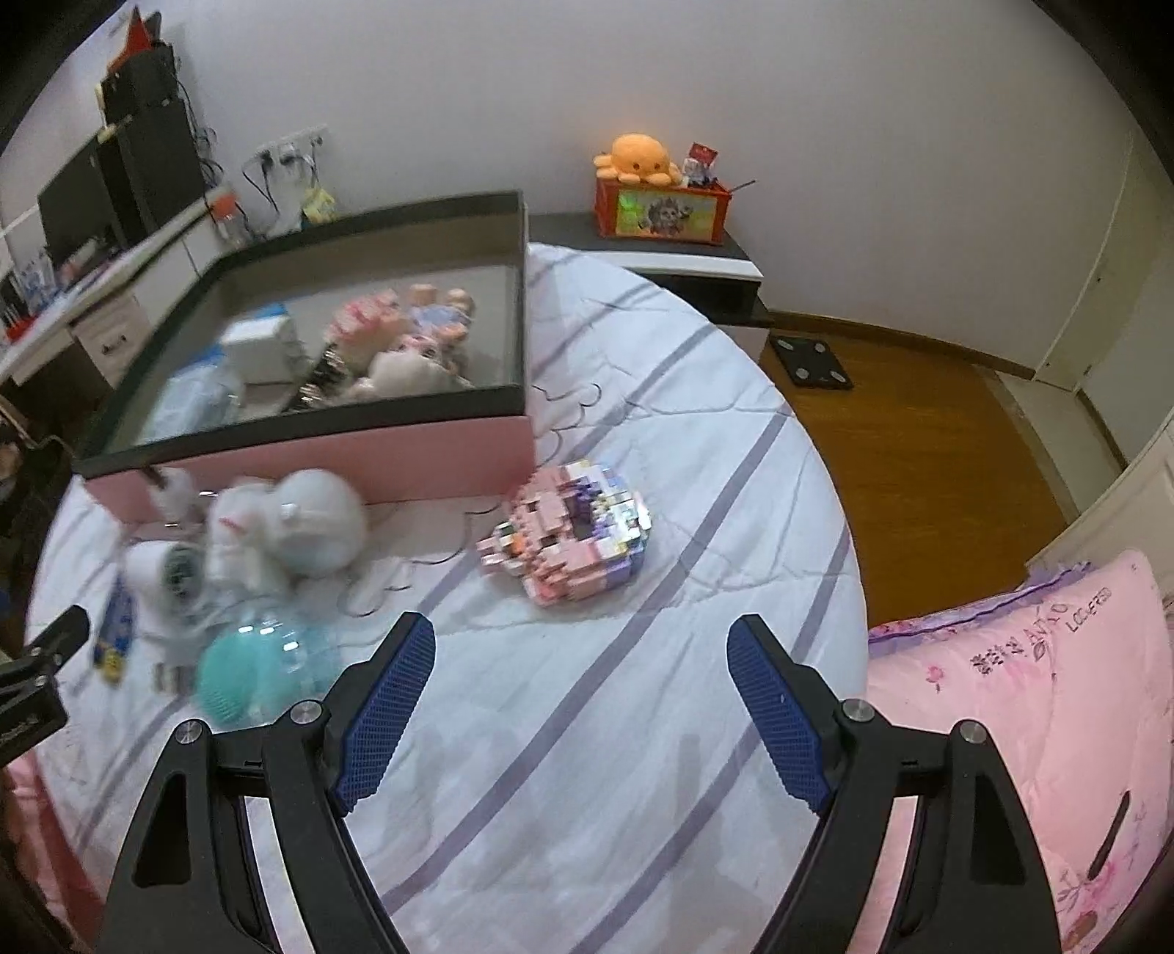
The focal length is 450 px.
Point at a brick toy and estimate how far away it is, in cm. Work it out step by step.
Position in the image: (569, 533)
Edge pixels: (528, 595), (618, 481)
Span in the image = sqrt((618 - 528)**2 + (595 - 481)**2) = 145 px
True span ~ 5.4 cm
Distance from the camera = focal length * true span / span in the image = 450 * 5.4 / 145 = 16.8 cm
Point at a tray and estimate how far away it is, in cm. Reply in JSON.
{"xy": [331, 456], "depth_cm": 15.9}
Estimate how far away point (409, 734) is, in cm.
13.6
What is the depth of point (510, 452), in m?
0.172
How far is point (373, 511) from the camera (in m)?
0.187
